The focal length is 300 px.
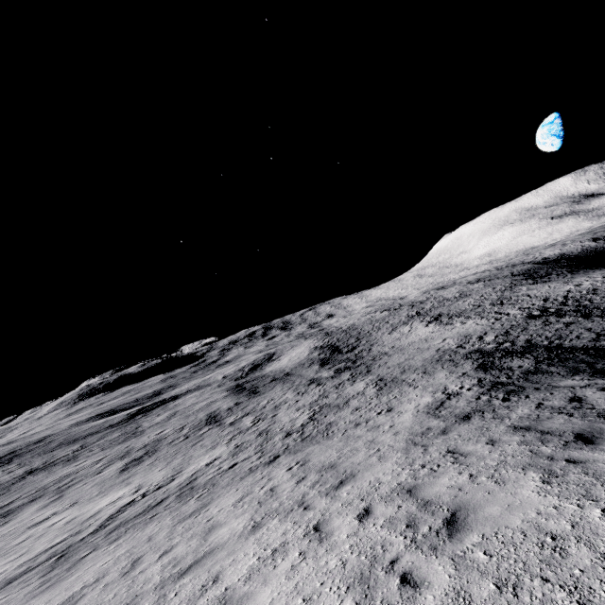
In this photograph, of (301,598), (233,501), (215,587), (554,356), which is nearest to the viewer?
(301,598)

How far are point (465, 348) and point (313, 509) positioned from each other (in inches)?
1007

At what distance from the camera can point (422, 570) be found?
4.12 metres

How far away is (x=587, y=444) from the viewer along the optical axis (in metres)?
6.30

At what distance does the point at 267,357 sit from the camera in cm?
7262

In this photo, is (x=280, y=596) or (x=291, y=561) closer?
(x=280, y=596)

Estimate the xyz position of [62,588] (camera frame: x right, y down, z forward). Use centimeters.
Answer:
(-667, 796, 842)

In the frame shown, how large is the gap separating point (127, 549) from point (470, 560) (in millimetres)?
10512

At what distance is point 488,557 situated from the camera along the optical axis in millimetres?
3955

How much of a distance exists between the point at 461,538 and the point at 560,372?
13925mm

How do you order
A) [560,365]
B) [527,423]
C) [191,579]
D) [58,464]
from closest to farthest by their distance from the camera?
[191,579] < [527,423] < [560,365] < [58,464]

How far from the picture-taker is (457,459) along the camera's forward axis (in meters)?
7.48

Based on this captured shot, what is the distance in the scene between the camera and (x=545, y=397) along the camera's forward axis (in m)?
11.0

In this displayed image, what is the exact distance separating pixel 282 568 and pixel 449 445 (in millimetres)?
5716

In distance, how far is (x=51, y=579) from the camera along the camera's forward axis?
9445mm

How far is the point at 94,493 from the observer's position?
2002cm

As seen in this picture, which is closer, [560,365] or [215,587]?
[215,587]

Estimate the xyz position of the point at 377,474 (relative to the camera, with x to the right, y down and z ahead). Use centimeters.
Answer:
(207, 471, 831)

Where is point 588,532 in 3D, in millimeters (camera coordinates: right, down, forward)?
(3589, 2889, 3797)

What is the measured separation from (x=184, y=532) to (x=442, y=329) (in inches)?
1588

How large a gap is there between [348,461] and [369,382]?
16.3m

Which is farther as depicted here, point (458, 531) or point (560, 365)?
point (560, 365)

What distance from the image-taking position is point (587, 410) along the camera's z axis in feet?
27.6
